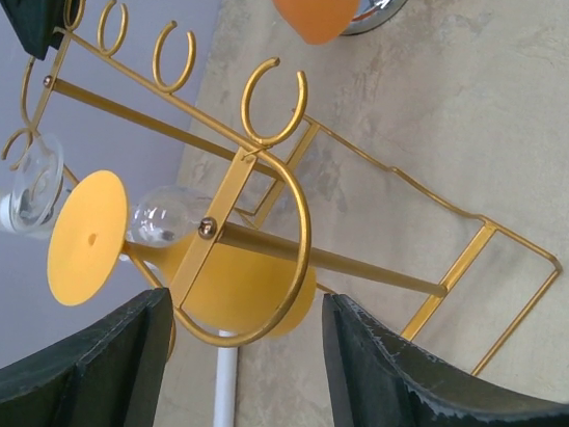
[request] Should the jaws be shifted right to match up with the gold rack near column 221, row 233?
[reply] Nope
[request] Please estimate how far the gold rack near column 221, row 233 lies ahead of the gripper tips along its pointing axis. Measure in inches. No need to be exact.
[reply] 2
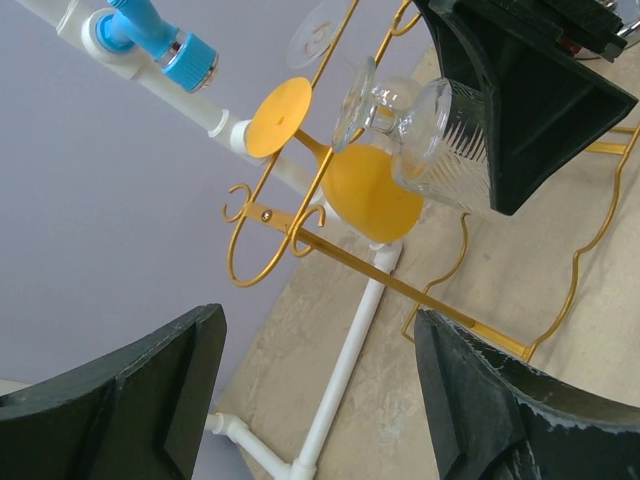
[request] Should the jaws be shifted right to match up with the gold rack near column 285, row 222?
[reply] Nope
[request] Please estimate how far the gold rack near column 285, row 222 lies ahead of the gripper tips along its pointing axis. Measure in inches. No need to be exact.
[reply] 5
